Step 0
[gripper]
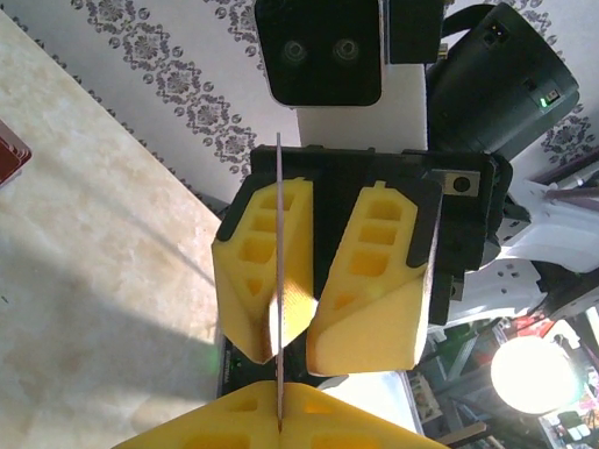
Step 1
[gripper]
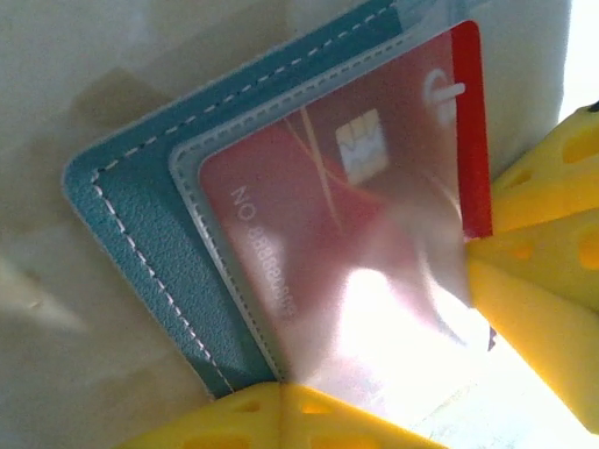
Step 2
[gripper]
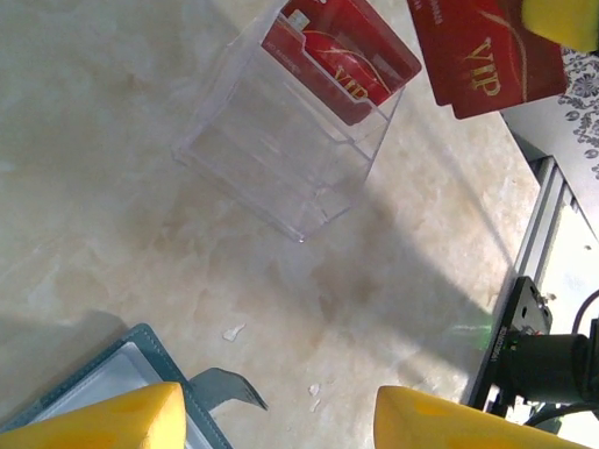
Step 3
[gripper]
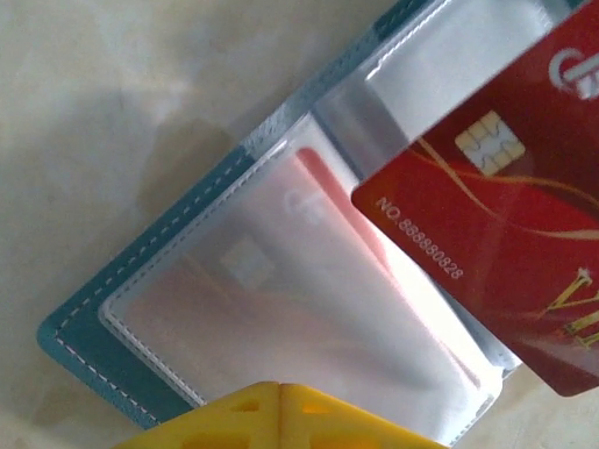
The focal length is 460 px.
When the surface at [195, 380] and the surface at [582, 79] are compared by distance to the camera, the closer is the surface at [582, 79].
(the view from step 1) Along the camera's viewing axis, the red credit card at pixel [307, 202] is eight centimetres out.
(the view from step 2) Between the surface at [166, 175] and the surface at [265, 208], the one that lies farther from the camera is the surface at [265, 208].
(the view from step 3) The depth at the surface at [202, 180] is ten centimetres.
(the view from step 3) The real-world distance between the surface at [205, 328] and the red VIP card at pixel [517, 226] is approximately seven centimetres.
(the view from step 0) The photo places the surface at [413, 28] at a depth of fifteen centimetres.
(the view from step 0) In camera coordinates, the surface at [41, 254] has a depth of thirty-six centimetres.
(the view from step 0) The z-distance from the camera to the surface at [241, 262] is thirteen centimetres.
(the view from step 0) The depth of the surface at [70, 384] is thirty-two centimetres.
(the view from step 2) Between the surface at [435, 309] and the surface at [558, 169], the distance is thirty-eight centimetres.
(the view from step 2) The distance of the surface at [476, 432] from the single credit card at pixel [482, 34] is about twenty-one centimetres.
